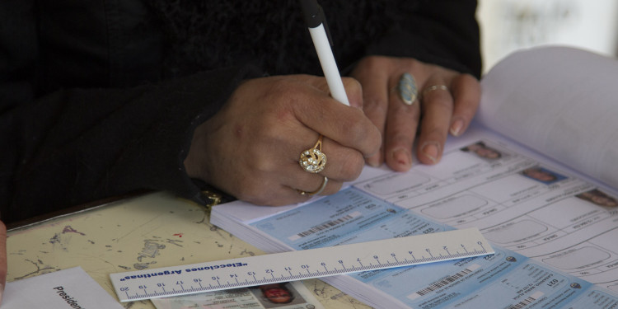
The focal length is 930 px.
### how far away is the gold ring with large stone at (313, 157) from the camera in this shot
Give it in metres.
0.553 m.

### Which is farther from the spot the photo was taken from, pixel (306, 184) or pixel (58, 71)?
Pixel (58, 71).

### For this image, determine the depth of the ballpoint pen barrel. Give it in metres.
0.546 m.

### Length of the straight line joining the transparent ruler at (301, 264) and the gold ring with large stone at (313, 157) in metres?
0.081 m.

